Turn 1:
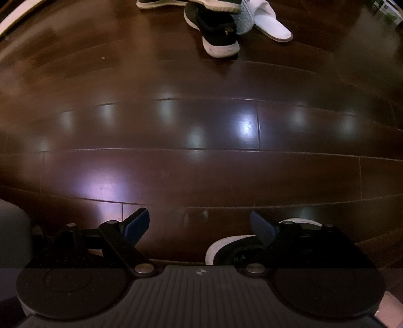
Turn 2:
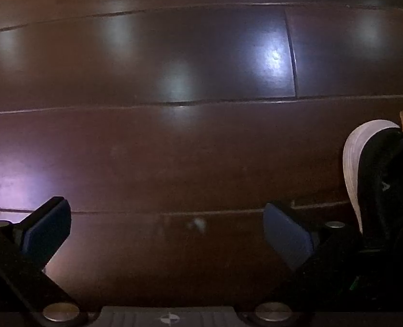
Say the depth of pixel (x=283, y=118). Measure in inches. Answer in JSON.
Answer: {"result_in": 14.9}
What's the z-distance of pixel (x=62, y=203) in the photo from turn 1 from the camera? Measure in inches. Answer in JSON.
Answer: {"result_in": 14.5}
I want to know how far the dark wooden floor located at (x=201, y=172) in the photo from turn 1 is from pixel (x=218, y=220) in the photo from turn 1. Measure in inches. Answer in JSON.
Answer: {"result_in": 3.9}
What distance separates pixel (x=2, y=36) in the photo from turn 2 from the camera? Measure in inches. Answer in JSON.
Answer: {"result_in": 15.4}
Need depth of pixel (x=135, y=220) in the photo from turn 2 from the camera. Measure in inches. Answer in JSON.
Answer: {"result_in": 14.8}
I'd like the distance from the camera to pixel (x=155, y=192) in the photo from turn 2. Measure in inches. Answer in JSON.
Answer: {"result_in": 14.8}
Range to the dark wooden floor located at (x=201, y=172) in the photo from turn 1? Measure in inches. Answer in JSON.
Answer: {"result_in": 14.4}
